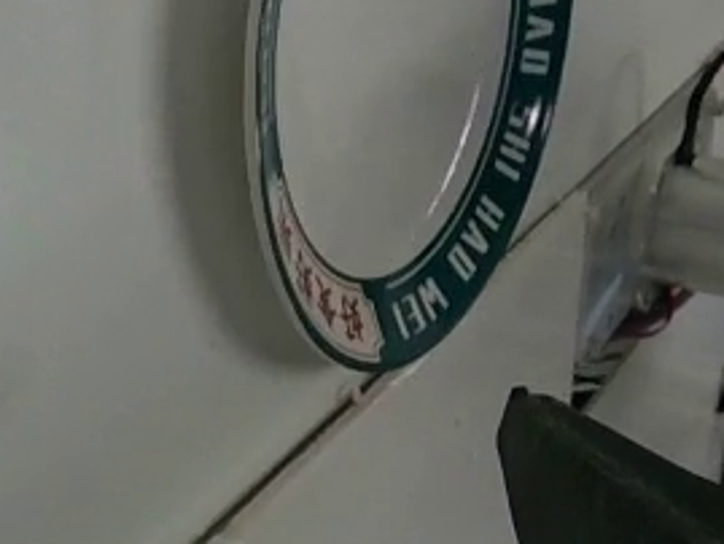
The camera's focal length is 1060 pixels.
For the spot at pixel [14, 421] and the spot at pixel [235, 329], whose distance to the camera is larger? the spot at pixel [235, 329]
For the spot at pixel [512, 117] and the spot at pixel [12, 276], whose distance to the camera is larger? the spot at pixel [512, 117]
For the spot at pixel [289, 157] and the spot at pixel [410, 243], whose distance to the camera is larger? the spot at pixel [410, 243]
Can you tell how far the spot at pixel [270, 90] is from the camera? about 9.0 in
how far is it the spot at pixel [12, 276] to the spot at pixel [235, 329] about 3.0 in
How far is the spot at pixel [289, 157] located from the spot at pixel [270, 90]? about 1.1 in
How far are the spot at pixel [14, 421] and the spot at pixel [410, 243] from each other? about 6.1 in
